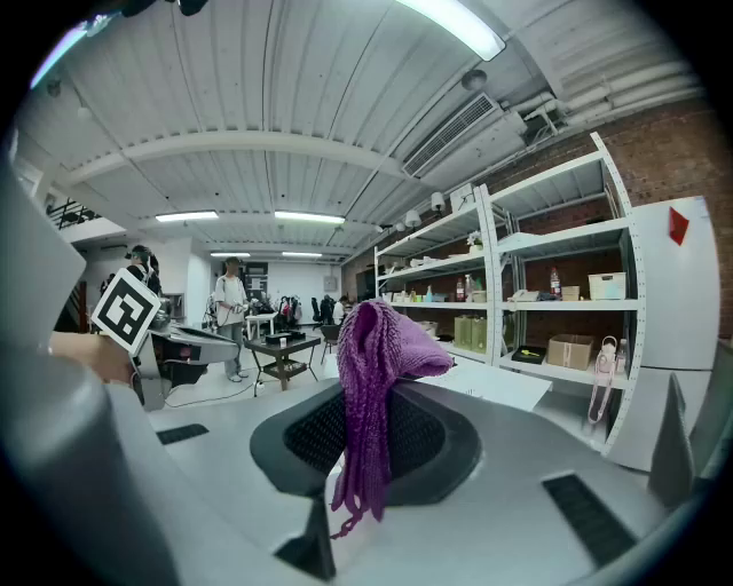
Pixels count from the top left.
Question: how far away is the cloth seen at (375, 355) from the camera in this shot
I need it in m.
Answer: 0.09 meters

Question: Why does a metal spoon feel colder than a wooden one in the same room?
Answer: Metal conducts heat away from your hand faster than wood does, so it feels colder at the same temperature.

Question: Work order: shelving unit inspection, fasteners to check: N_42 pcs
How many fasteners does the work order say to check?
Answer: The work order says to check N_42 pcs.

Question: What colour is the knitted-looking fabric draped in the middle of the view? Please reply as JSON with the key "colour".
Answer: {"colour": "purple"}

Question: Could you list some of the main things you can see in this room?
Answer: There are white metal shelves, a tall pale cabinet or fridge, a low dark table, people in the background, and a hanging textured fabric item.

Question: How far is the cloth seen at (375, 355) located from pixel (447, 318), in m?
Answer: 2.52 meters

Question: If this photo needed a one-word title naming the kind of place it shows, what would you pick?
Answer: Workshop

